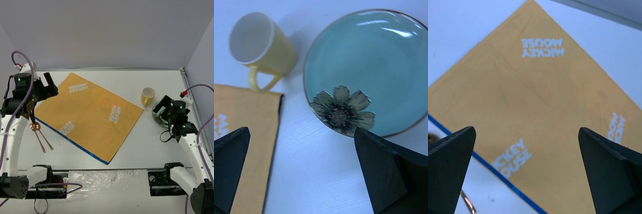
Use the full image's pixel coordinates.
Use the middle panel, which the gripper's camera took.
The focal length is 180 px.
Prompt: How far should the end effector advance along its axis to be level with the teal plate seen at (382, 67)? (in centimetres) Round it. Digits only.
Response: 14

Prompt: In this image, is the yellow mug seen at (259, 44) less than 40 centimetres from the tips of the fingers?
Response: yes

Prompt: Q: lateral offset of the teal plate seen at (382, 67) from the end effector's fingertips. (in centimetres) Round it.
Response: 12 to the right

